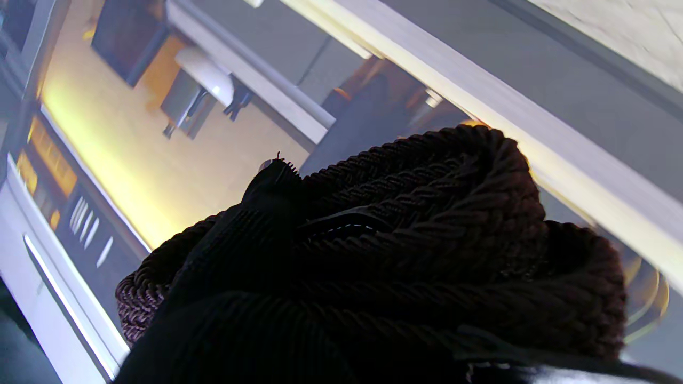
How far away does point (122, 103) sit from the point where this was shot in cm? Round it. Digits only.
56

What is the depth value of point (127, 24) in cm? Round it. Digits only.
54

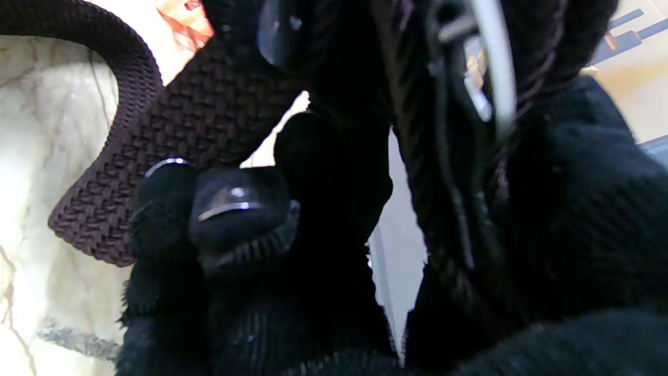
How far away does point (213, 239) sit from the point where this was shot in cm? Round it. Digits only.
8

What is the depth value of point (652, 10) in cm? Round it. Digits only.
36

